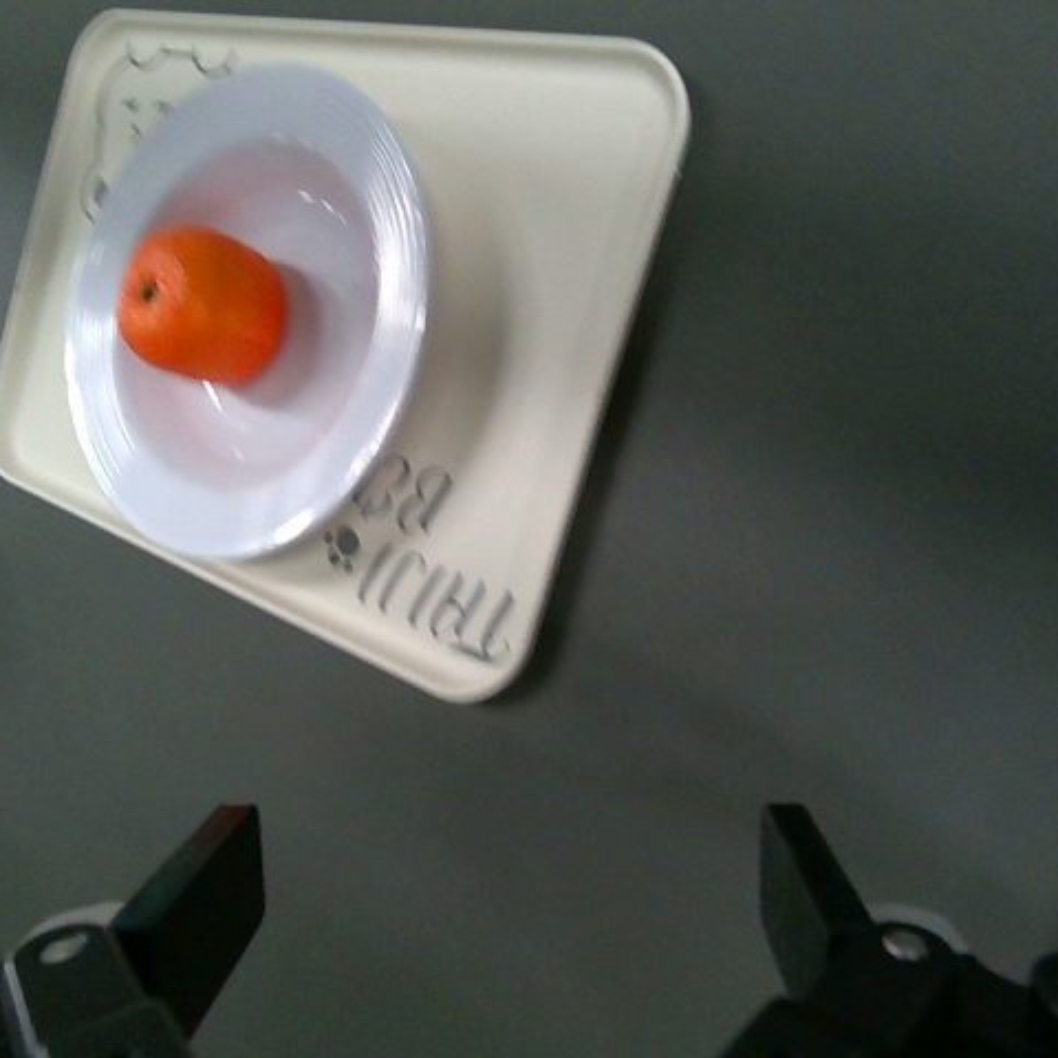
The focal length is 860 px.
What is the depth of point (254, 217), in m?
0.421
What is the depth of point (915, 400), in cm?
28.4
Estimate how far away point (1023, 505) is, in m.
0.268
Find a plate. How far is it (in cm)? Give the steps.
Location: (276, 155)
Opposite edges: (207, 556), (289, 65)
Size in the image = sqrt((289 - 207)^2 + (556 - 65)^2) = 498 px
Actual size ≈ 22.4 cm
Distance = focal length * actual size / size in the image = 860 * 22.4 / 498 = 38.7 cm
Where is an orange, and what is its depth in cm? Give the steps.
Location: (203, 309)
Opposite edges: (181, 374), (227, 236)
Size in the image = sqrt((227 - 181)^2 + (374 - 236)^2) = 145 px
Actual size ≈ 6.5 cm
Distance = focal length * actual size / size in the image = 860 * 6.5 / 145 = 38.6 cm
